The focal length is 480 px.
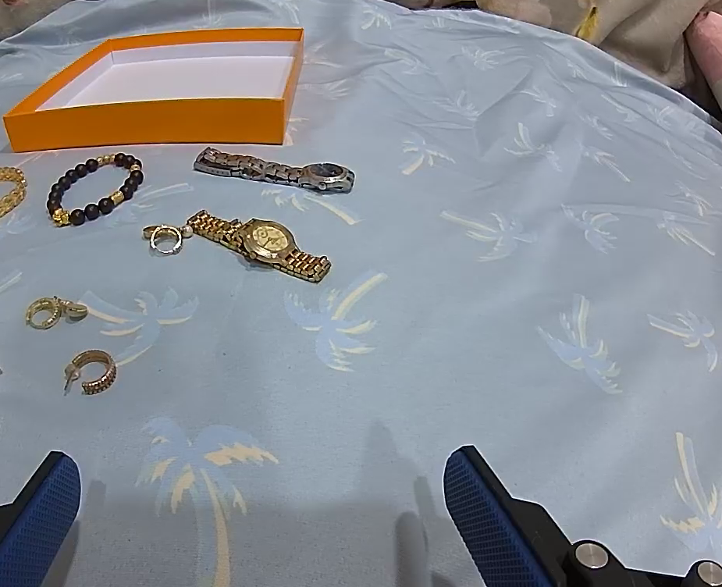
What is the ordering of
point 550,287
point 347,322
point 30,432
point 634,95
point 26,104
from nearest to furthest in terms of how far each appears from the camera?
point 30,432
point 347,322
point 550,287
point 26,104
point 634,95

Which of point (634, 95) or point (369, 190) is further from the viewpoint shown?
point (634, 95)

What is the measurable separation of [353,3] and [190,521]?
0.512 metres

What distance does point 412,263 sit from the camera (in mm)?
218

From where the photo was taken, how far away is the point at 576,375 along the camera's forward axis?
180mm

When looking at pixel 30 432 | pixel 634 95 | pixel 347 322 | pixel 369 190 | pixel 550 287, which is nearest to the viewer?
pixel 30 432

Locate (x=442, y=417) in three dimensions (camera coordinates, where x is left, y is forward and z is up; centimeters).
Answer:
(-2.9, 15.9, -4.1)

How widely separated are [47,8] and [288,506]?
2.193 ft

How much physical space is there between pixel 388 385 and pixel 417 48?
1.297 feet

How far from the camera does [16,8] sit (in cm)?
44.1

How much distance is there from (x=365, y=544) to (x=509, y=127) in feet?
1.035

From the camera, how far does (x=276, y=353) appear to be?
0.170 metres

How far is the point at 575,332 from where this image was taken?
0.198 m

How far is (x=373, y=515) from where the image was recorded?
130 mm

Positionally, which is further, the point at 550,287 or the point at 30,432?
the point at 550,287

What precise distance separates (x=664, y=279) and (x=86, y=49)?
0.584 m

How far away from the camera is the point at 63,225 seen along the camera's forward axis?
0.216 m

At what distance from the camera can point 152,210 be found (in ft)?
0.756

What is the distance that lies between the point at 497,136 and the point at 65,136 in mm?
307

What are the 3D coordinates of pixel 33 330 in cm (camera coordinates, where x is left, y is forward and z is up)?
(13.0, 16.1, -1.3)

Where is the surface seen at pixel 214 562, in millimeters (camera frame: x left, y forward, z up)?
(37, 112, -73)

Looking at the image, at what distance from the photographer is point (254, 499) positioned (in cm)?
12.8
